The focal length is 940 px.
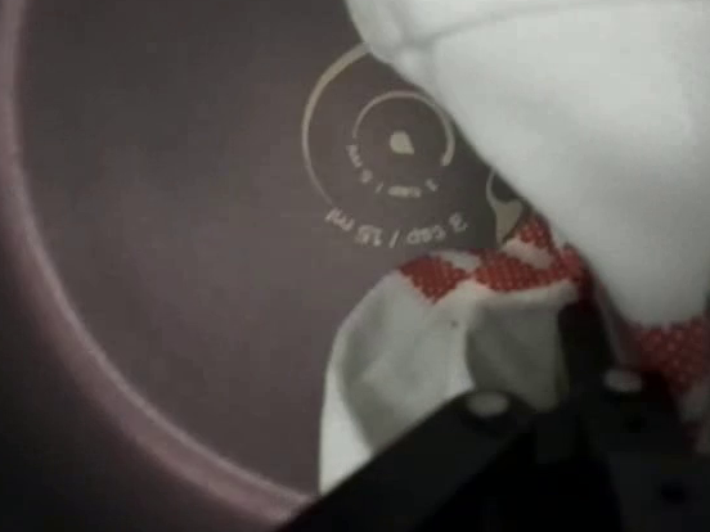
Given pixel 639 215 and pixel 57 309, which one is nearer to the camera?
pixel 639 215

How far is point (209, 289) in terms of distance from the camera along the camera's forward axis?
0.287 metres

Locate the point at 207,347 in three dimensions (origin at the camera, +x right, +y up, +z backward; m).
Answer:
(-0.043, -0.024, -0.291)

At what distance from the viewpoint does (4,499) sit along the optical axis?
0.275 meters

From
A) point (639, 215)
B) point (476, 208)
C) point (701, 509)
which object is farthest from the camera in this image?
point (476, 208)

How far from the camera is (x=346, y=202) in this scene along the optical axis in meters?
0.272

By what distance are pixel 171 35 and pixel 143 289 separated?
0.246 feet

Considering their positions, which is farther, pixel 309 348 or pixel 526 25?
pixel 309 348

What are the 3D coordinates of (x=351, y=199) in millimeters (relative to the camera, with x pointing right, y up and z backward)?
(0, 19, -272)

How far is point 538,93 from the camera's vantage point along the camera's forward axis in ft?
0.447

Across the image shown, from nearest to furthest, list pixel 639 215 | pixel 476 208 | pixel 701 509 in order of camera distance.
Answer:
1. pixel 701 509
2. pixel 639 215
3. pixel 476 208

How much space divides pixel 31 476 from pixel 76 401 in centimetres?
2.3

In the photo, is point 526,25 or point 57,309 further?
point 57,309

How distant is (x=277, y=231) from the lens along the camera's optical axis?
0.915 ft

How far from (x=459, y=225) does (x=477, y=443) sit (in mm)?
155

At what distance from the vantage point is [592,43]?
0.436 ft

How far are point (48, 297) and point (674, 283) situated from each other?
20.6cm

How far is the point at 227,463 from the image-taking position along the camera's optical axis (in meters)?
0.296

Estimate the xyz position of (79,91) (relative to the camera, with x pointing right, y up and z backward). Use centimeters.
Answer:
(-7.6, 4.9, -28.0)

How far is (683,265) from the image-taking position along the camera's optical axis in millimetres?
135

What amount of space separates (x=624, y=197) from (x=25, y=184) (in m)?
0.202

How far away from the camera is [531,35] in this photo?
0.444 feet

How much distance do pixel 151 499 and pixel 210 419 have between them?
28mm
